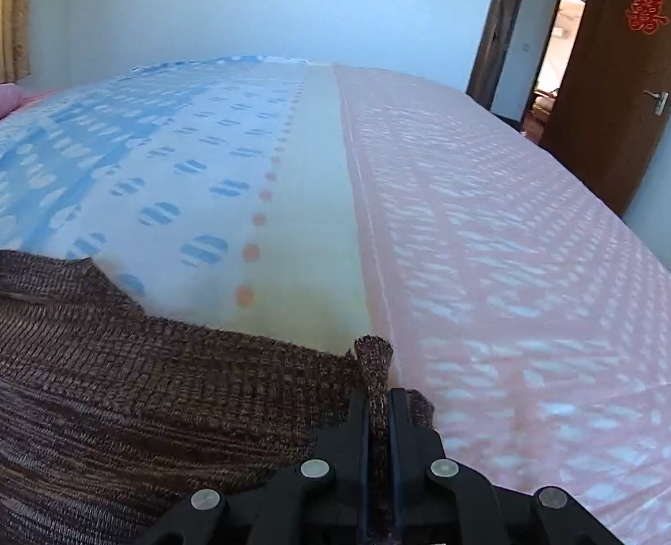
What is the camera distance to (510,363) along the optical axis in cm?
15.4

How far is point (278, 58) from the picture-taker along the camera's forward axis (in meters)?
0.966

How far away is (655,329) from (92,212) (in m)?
0.437

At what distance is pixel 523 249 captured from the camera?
0.780 feet

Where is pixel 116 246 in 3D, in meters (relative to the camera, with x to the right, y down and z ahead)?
(-0.139, -0.019, 0.193)

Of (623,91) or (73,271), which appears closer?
(73,271)

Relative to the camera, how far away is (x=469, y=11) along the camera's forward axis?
4.929 ft

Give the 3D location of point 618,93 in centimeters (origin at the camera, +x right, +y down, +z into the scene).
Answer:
(162.5, -114.5, 139.6)

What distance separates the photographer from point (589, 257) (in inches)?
9.68

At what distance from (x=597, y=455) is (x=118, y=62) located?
7.972ft

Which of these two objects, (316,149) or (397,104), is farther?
(397,104)

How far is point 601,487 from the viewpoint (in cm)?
9.9

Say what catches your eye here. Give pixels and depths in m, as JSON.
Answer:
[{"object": "pink sheet", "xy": [542, 268], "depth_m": 0.220}, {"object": "brown door", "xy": [629, 84], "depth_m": 1.297}]

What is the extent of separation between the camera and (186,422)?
106 mm

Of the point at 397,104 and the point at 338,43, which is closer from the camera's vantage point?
the point at 397,104

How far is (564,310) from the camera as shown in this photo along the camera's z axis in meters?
0.188

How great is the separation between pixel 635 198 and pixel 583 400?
2.124 metres

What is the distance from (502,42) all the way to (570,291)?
3.914 m
